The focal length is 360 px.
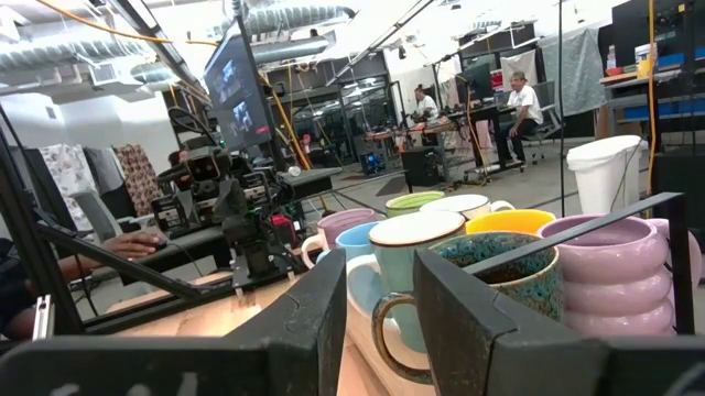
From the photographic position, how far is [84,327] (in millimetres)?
677

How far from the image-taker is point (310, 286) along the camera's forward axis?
79mm

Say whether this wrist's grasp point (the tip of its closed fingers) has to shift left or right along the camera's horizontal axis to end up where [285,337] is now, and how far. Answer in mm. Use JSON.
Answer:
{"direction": "left", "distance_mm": 21}

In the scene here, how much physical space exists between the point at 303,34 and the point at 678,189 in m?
4.74

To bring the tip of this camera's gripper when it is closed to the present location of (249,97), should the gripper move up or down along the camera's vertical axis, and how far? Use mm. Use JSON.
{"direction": "up", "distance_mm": 321}

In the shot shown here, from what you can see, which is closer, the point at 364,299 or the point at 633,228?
the point at 633,228

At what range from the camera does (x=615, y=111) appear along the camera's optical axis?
12.368 ft

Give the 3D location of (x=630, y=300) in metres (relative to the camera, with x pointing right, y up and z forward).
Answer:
(0.191, -0.068, 0.242)

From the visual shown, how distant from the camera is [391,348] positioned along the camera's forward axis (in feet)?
1.20

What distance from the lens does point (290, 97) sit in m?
5.14

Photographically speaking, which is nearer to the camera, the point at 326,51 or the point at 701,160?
the point at 701,160

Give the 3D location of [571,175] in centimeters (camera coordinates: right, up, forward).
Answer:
(234.4, 26.8, 377.4)

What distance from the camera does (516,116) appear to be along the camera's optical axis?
14.318 feet

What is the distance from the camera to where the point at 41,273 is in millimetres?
626

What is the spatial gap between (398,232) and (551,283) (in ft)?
0.50

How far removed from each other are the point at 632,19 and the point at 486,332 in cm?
494.1

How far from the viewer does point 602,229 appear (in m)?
0.28

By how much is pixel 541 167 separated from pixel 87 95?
579.3 cm

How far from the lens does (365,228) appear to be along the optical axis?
47.9cm

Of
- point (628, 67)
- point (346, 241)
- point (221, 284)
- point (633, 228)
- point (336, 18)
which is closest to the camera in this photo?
point (633, 228)

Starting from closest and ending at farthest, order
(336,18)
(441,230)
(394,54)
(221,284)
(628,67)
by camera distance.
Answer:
(441,230)
(221,284)
(628,67)
(336,18)
(394,54)

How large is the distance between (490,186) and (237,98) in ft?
11.87

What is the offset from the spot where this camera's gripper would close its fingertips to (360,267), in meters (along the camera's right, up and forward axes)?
(0.000, -0.047, 0.241)

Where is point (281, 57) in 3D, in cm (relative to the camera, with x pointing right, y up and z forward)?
(-97.1, 203.9, 510.1)

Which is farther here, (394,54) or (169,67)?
(394,54)

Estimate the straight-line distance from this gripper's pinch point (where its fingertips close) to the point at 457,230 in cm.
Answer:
23.3

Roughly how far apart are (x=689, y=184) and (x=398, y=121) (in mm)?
3767
